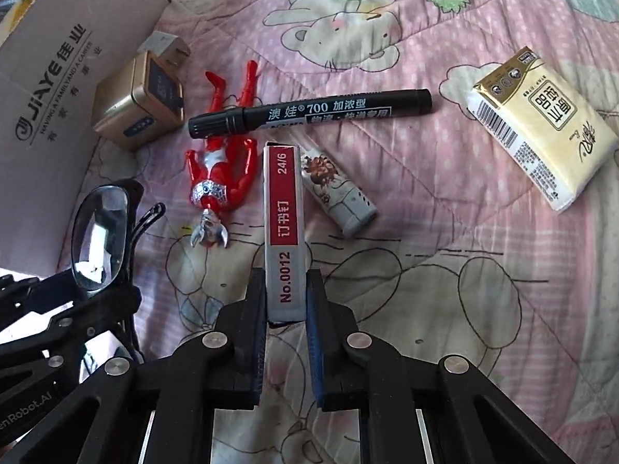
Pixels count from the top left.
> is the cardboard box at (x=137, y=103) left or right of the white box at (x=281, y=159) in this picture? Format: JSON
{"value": "left"}
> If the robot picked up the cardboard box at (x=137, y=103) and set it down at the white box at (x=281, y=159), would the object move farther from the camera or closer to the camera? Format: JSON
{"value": "closer"}
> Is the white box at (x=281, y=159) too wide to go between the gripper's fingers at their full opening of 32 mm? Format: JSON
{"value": false}
